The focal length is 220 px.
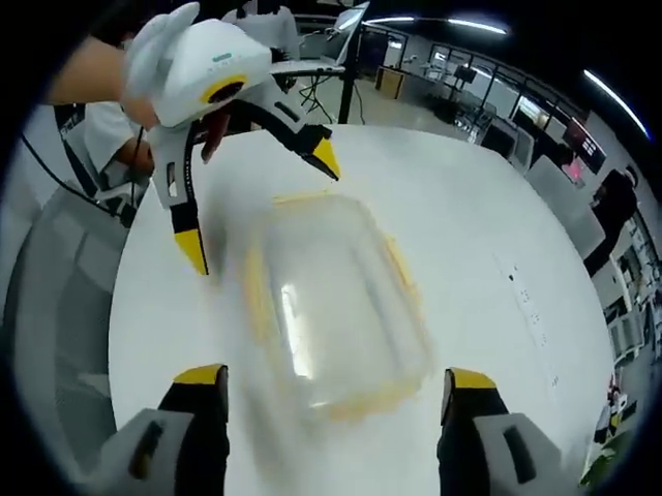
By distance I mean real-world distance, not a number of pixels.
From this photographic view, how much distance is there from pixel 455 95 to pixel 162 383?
185.14 inches

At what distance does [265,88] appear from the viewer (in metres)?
0.13

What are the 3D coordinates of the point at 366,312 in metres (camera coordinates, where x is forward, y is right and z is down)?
(0.220, 0.035, 0.050)

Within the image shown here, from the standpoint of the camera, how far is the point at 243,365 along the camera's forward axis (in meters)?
0.18

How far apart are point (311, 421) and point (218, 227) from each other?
251mm

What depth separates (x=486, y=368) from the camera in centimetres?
19.0

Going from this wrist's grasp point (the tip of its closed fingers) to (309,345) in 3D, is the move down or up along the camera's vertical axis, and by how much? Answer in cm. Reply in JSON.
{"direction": "down", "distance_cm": 2.2}

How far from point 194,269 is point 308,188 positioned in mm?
199

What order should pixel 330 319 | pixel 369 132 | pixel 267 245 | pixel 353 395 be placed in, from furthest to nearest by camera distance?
pixel 369 132 → pixel 267 245 → pixel 330 319 → pixel 353 395

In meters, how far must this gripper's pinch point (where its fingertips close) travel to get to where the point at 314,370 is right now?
0.07

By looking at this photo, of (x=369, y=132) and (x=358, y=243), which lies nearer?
(x=358, y=243)

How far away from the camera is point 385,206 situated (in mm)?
313

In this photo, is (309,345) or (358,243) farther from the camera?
(358,243)

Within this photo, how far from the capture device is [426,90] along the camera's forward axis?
9.345 ft

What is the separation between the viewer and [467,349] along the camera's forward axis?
20.3 centimetres

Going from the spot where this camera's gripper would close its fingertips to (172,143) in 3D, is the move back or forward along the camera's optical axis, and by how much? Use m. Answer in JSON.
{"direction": "back", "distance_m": 0.018}

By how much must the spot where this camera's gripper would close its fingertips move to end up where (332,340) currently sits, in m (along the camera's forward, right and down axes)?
(0.072, -0.012, 0.018)

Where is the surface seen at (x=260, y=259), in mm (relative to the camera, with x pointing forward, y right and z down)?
(239, -83, -5)

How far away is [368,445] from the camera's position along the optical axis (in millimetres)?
145

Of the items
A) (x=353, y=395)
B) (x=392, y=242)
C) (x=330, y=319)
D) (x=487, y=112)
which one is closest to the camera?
(x=353, y=395)

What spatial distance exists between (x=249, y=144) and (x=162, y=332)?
15.45 inches

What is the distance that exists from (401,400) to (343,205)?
0.26m

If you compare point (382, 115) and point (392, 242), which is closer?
point (392, 242)

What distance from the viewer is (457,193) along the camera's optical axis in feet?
1.21

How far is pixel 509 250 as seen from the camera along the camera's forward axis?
11.99 inches

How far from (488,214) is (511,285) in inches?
6.56

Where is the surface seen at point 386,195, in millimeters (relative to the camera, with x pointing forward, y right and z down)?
(327, 85, -108)
